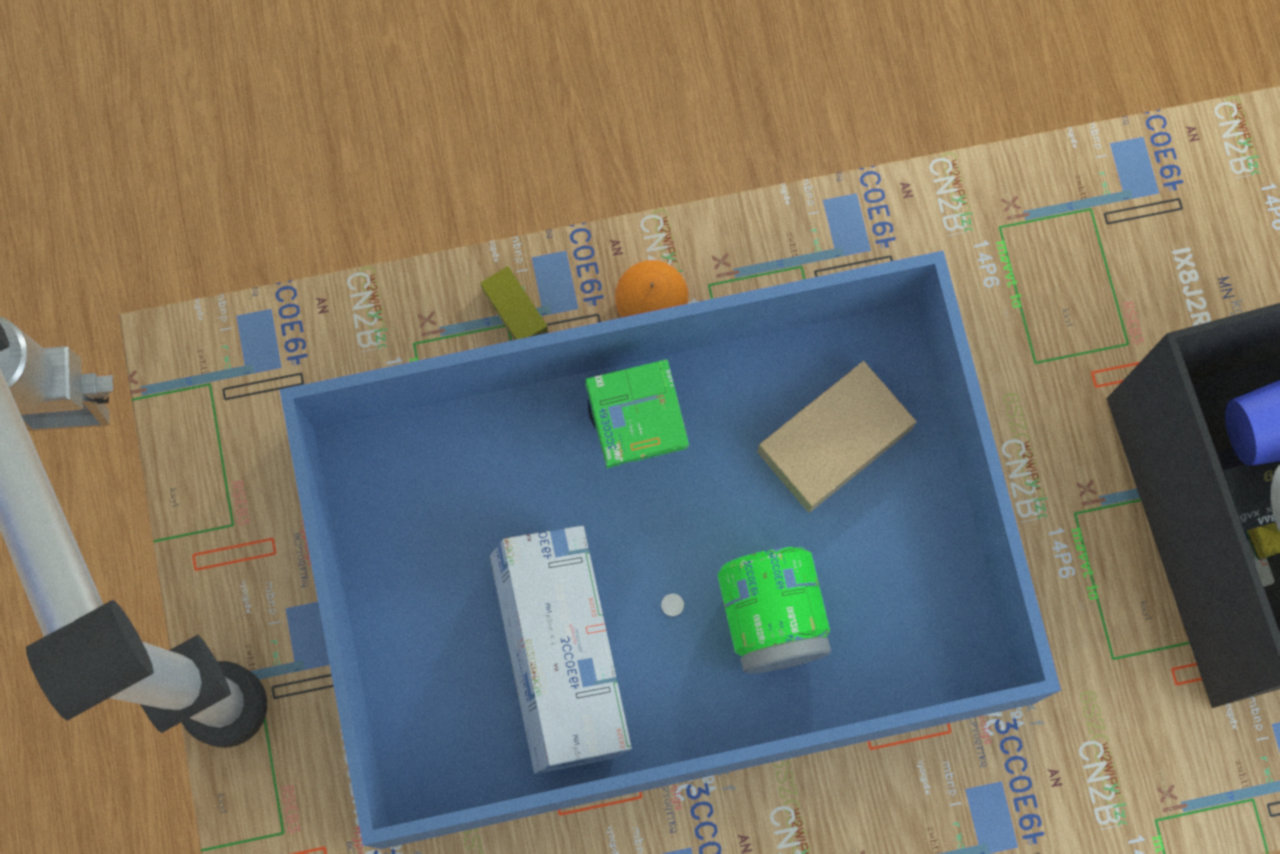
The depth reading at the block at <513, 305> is 1.9 m.
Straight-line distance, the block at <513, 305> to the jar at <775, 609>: 0.4 m.
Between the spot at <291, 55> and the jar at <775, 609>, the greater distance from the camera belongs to the spot at <291, 55>.
